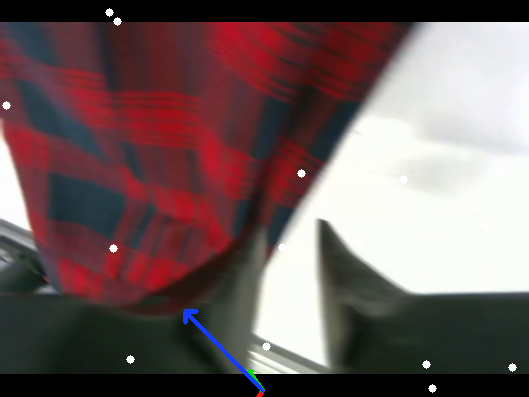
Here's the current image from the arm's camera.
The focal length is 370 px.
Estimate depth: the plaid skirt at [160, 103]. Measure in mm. 199 mm from the camera.
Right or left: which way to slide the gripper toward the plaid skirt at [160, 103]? Left!
